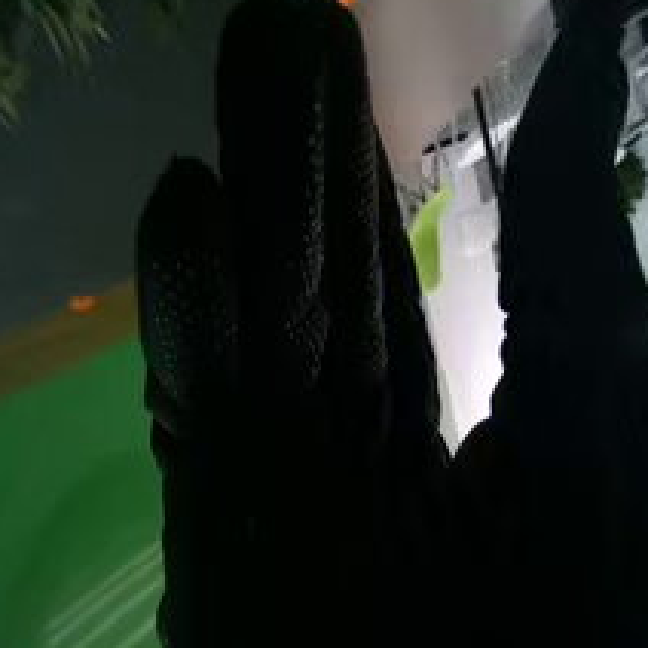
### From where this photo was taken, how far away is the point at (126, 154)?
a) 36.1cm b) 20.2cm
b

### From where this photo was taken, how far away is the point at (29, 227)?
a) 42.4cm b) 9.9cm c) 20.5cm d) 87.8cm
c

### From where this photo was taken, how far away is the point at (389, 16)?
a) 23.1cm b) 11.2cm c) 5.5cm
a

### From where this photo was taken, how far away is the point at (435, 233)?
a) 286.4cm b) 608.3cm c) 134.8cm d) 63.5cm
a

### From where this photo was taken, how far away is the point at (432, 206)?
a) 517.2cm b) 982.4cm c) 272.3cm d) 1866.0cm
c

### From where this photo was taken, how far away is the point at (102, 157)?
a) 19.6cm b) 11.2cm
a

